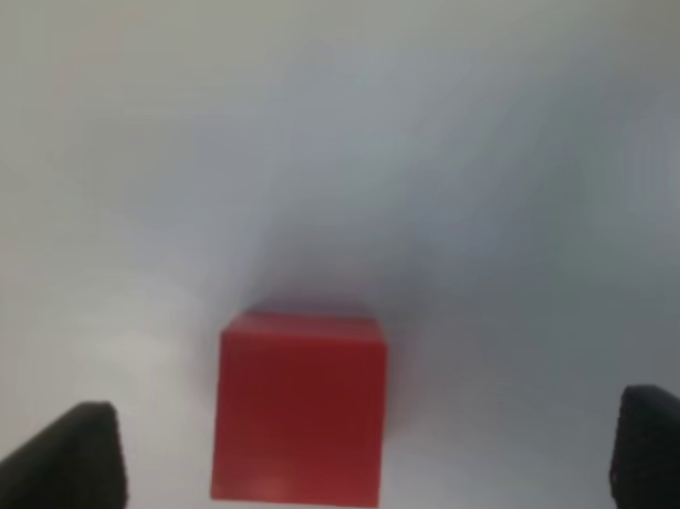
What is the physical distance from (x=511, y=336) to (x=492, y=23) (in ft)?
0.292

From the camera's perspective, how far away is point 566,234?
0.191 metres

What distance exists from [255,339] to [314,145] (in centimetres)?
6.4

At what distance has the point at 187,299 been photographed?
7.43 inches

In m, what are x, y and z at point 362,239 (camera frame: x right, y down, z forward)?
(0.006, -0.004, 0.190)

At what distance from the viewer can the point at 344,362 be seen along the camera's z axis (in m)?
0.153

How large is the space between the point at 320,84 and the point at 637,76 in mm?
90

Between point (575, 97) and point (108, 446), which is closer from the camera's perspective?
point (108, 446)

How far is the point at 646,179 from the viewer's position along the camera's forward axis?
0.192 metres

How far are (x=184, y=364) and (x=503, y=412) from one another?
92 millimetres

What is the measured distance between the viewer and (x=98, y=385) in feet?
0.616

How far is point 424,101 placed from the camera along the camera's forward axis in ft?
0.627

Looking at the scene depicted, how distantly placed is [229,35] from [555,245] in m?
0.110

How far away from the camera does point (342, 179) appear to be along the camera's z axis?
19.0cm

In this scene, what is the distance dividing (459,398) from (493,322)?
24 millimetres

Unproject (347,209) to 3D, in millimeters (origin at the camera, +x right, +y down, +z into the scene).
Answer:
(2, -13, 190)

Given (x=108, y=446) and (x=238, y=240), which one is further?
(x=238, y=240)

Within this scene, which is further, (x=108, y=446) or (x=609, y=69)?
(x=609, y=69)

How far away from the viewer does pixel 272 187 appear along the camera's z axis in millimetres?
190

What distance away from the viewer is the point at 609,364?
0.191m

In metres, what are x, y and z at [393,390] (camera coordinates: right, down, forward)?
(0.015, 0.039, 0.190)
